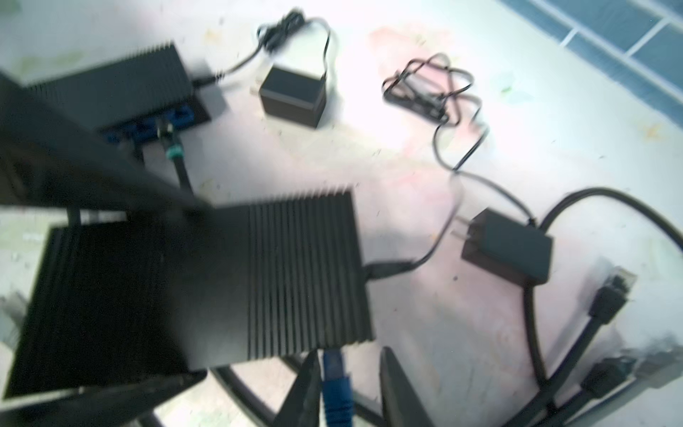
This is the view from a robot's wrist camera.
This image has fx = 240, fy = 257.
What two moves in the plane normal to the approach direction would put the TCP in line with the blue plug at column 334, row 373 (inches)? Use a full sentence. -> Getting the TCP in line with the blue plug at column 334, row 373 takes 0.2 in to the left and 0.5 in down.
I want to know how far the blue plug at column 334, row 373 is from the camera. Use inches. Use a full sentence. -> Measured from the camera, the blue plug at column 334, row 373 is 4.0 in away.
